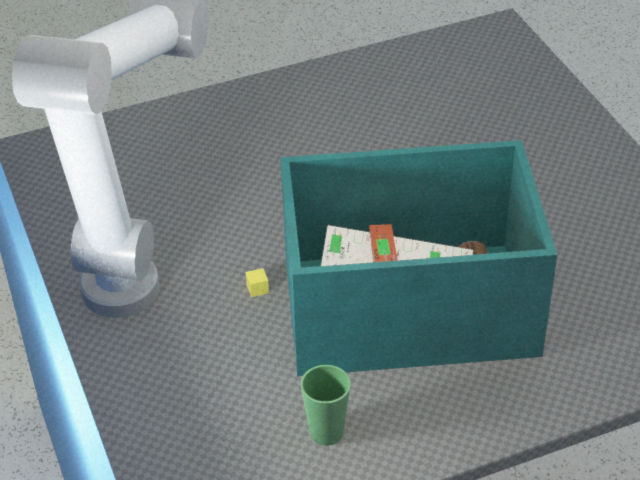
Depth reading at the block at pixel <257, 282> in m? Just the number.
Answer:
2.14
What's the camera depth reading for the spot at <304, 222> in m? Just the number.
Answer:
2.15
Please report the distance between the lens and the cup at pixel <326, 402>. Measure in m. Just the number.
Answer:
1.85
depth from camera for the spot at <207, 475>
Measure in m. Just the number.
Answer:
1.90
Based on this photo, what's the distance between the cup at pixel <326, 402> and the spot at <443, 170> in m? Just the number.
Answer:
0.46
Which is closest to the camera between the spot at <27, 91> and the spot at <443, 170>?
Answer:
spot at <27, 91>
